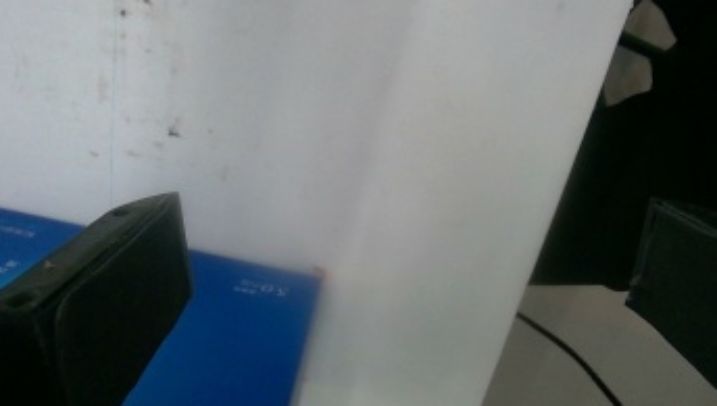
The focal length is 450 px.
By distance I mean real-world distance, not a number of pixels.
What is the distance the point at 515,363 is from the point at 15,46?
1.196 m

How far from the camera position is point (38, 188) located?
31.2 cm

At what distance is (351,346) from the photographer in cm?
34.6

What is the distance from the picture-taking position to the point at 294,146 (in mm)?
294

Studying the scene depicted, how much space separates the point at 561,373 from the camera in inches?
46.13

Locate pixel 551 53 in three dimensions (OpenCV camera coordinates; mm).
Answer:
(116, -90, 268)

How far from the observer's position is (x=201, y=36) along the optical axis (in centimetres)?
27.3

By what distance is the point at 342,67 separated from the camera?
10.85 inches

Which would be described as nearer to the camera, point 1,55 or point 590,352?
point 1,55

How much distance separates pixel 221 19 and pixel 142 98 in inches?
2.87

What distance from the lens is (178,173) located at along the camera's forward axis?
304 mm

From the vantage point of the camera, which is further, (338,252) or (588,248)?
(588,248)

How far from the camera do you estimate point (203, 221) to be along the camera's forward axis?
31.5cm

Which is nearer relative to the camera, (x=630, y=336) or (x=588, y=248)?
(x=588, y=248)

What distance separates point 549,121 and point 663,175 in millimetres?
210

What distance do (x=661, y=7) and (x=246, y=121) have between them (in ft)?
1.343

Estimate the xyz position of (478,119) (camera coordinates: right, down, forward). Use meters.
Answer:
(0.075, -0.053, 0.283)

